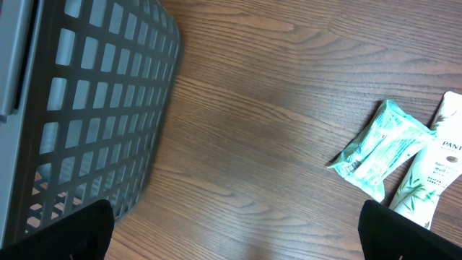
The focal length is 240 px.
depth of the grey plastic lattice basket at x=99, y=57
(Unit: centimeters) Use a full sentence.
The camera is 20.6 centimetres from the grey plastic lattice basket.
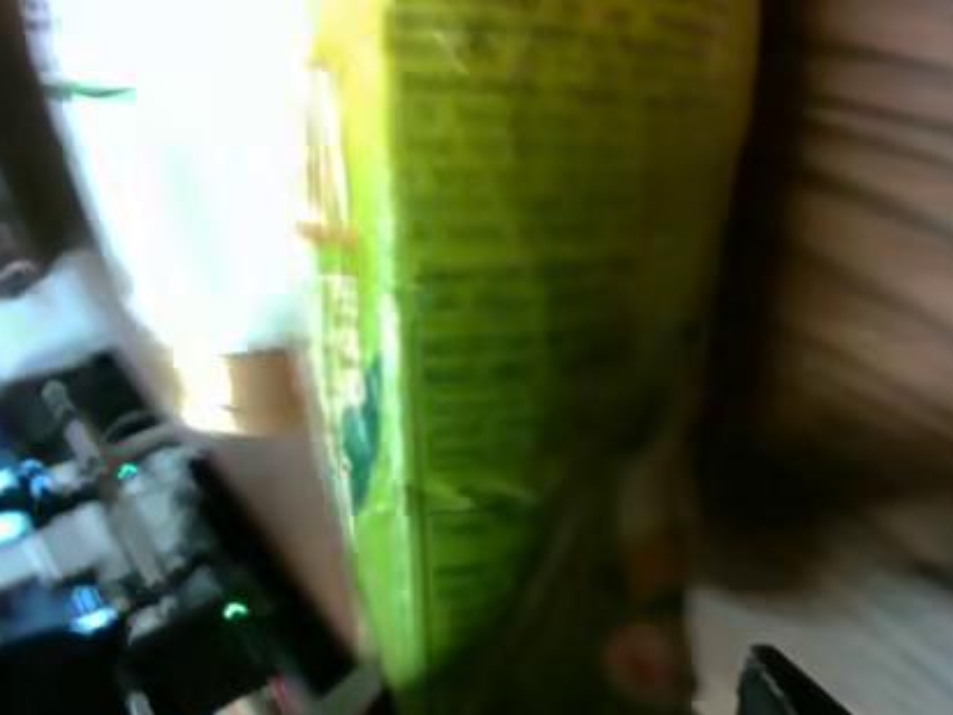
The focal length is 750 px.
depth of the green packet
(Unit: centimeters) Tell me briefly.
The camera is 6.4 centimetres from the green packet.
